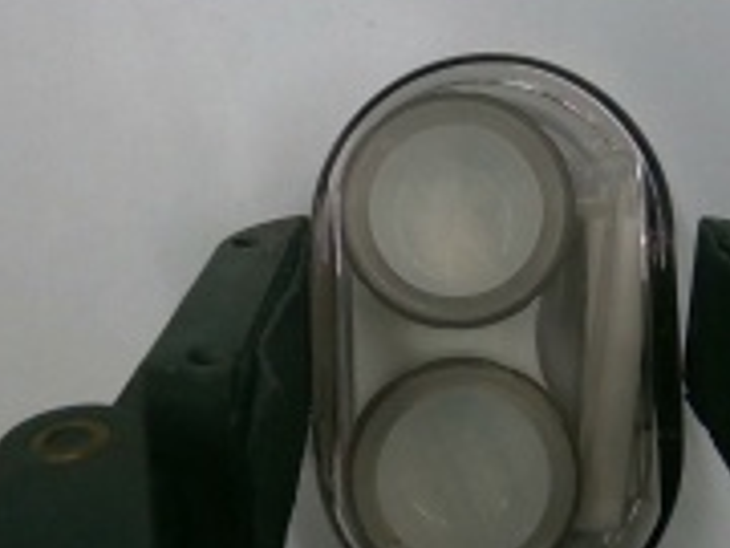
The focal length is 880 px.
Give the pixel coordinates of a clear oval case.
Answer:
[492,343]

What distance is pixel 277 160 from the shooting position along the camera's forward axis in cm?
11.7

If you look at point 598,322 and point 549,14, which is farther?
point 549,14

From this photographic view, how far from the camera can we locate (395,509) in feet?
0.320

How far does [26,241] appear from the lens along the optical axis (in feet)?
0.388

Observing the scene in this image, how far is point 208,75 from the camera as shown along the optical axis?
11.8 centimetres

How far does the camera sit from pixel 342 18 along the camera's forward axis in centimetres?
11.7

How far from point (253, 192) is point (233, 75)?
16 mm

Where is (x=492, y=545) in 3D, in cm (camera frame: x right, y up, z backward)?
(1.4, -2.9, -9.6)

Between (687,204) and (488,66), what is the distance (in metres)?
0.041

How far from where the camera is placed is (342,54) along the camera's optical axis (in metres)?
0.117

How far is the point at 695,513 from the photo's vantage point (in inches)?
4.38

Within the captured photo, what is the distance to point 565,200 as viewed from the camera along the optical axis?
8.8 cm

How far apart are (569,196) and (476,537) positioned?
38mm

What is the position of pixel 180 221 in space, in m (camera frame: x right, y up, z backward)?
(-0.024, 0.007, -0.117)

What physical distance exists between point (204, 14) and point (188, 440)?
0.070 metres

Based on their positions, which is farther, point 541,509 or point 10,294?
point 10,294

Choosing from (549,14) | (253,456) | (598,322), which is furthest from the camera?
(549,14)
